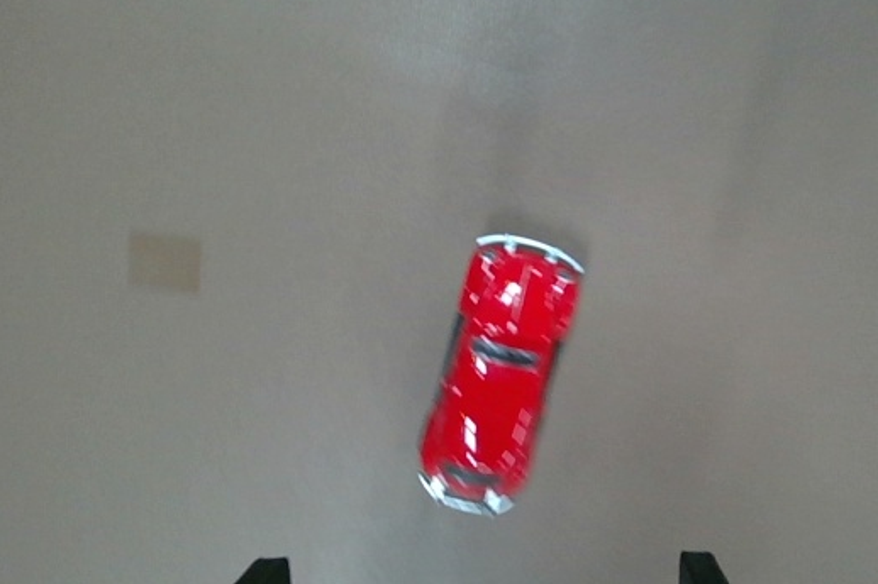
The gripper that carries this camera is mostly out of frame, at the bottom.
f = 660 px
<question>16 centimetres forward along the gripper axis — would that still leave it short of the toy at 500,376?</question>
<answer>nope</answer>
